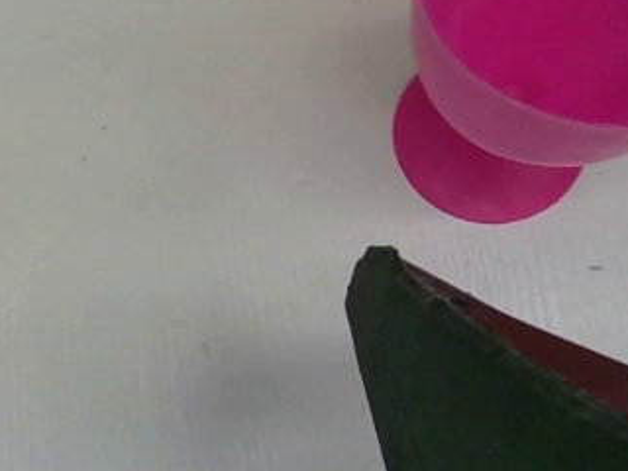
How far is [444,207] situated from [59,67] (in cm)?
18.2

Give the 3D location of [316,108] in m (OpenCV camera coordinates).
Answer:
(0.000, -0.055, 0.373)

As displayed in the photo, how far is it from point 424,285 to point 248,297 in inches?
9.42

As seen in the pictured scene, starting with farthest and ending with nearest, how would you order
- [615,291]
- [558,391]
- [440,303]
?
1. [615,291]
2. [440,303]
3. [558,391]

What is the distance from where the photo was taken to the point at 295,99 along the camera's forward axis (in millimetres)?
375

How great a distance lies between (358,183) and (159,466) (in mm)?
144

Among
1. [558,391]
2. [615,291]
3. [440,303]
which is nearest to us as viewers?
[558,391]

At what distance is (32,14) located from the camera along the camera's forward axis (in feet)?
1.262

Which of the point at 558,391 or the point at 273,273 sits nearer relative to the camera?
the point at 558,391

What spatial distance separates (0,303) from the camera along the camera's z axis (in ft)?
1.204

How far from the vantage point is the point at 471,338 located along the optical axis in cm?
11.0

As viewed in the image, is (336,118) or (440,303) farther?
(336,118)

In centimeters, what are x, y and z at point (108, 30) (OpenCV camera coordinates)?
(-9.5, -9.6, 38.2)

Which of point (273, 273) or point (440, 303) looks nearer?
point (440, 303)

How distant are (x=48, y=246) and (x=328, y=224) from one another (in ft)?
0.408

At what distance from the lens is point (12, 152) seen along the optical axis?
14.81 inches

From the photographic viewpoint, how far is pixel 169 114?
376mm

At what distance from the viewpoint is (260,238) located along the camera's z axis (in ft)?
1.202

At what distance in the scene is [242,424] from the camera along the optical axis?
357 millimetres

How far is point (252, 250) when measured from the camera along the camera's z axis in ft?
1.201

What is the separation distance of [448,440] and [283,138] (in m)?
0.266

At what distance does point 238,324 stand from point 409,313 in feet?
0.786

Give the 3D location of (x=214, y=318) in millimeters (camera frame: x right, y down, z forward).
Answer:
(-43, 35, 363)
